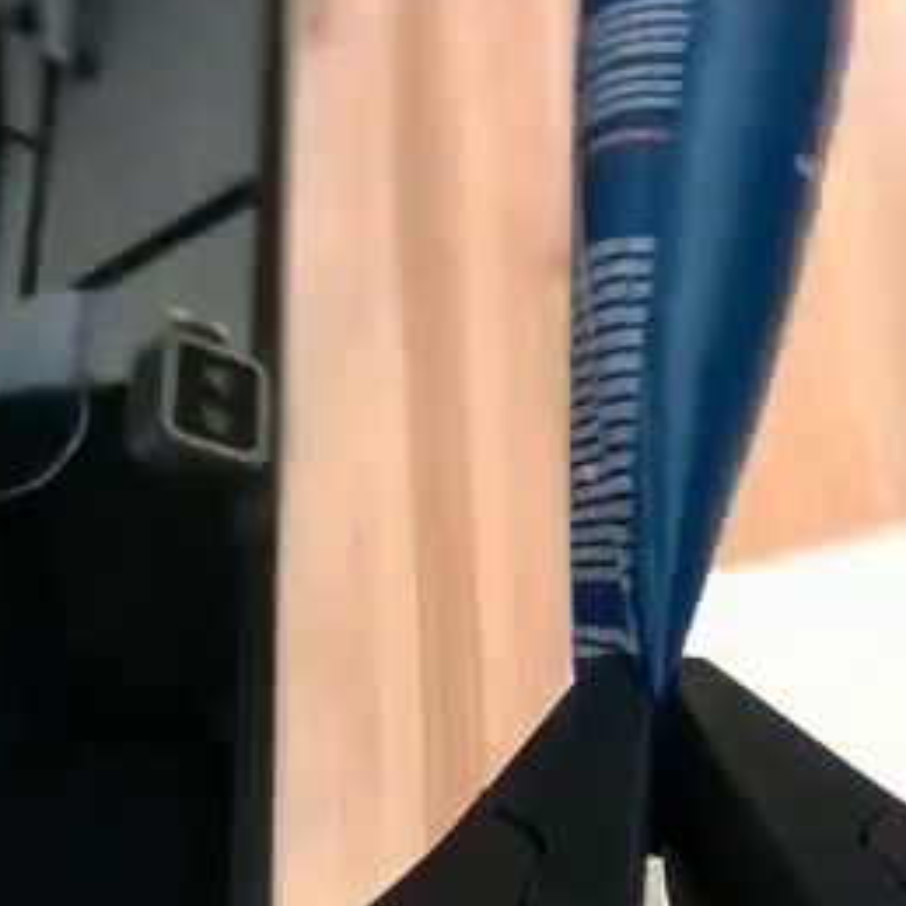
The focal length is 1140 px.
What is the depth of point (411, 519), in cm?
39.9
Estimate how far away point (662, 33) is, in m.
0.109
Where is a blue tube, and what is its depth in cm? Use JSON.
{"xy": [715, 22], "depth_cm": 10.8}
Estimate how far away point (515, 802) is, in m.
0.074
